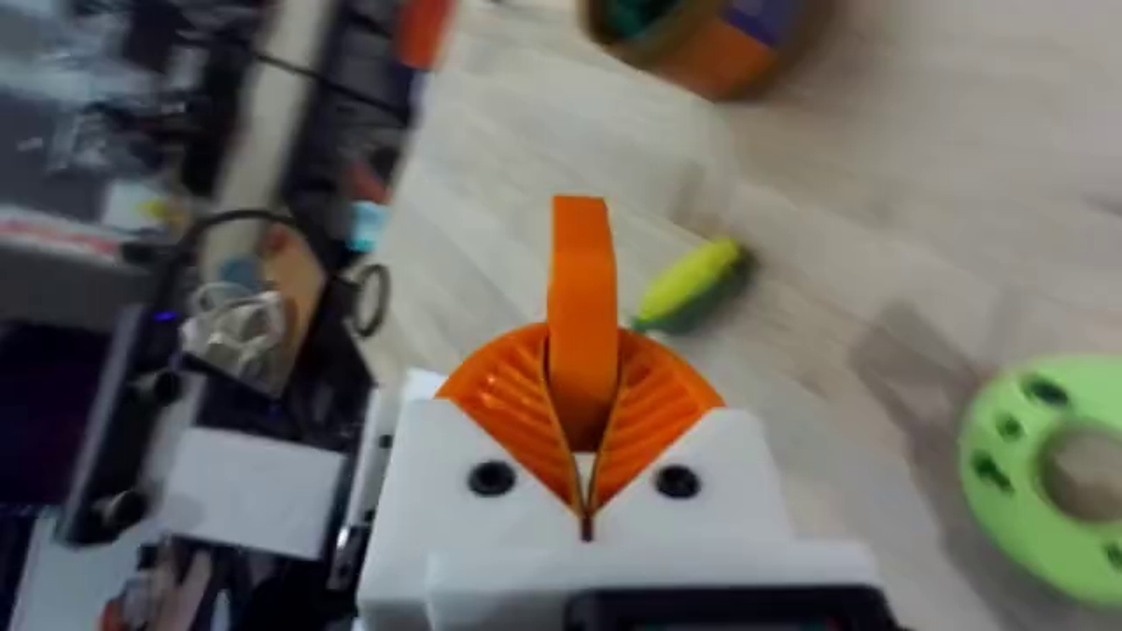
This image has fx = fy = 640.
The length of the orange wedge is what?
A) 0.114 metres
B) 0.069 metres
Answer: B) 0.069 metres
What's the z-distance of the orange wedge from the camera?
A) 0.243 metres
B) 0.153 metres
Answer: B) 0.153 metres
Set the gripper width for the orange wedge: how wide is it?
Answer: 0.017 metres
